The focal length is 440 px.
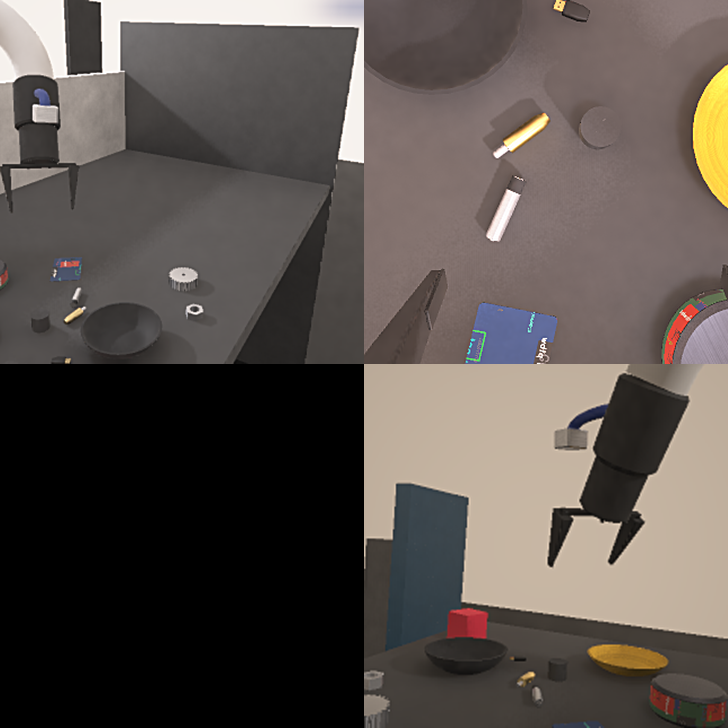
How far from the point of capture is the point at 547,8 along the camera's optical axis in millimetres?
311

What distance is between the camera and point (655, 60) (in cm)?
30.9

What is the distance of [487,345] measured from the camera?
31.2 centimetres

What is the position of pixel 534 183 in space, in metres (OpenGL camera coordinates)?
(-0.008, -0.001, -0.312)

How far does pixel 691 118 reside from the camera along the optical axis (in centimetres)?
30.9

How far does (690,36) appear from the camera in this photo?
0.308 metres

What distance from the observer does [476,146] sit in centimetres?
31.2

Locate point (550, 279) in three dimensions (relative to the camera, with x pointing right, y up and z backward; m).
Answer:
(0.003, -0.067, -0.311)

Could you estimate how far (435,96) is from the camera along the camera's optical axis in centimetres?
31.3

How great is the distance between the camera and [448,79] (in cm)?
29.9

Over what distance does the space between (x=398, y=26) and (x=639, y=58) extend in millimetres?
172

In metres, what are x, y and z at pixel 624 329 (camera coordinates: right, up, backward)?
(0.055, -0.101, -0.310)

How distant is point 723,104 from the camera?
0.301 metres
